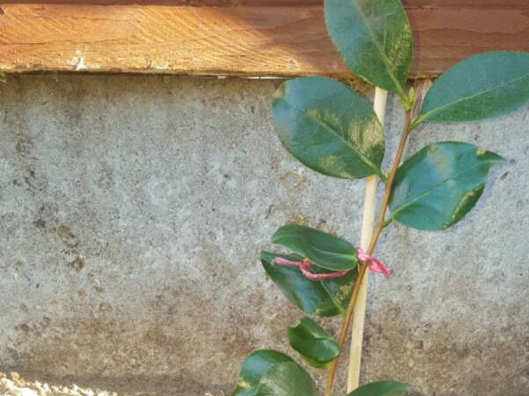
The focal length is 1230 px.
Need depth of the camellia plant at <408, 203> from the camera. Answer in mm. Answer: 660 mm.
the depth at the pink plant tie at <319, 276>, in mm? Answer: 683 mm.
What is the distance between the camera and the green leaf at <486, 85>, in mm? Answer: 655 mm.
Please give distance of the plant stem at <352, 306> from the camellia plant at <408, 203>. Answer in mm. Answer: 72 mm.
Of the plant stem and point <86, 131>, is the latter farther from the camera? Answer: Yes.
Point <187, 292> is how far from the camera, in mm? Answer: 885 mm.
